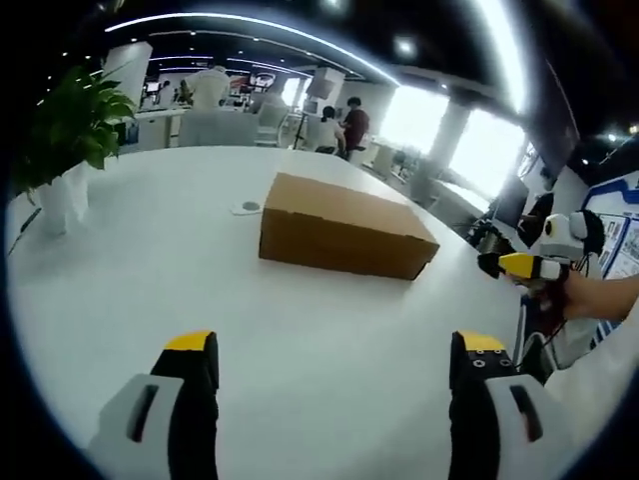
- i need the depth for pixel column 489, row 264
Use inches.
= 21.7
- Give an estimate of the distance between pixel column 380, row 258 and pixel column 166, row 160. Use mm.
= 756
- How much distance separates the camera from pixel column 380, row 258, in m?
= 0.345
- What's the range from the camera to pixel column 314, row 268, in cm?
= 34.3
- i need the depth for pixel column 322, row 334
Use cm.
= 24.8
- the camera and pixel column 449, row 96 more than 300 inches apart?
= No.
